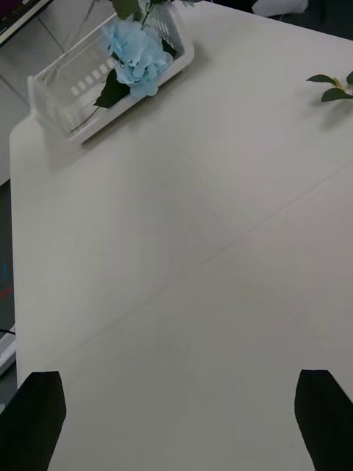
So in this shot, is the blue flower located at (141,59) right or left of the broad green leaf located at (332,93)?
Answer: Left
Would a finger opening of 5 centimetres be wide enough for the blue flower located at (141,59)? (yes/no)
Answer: No
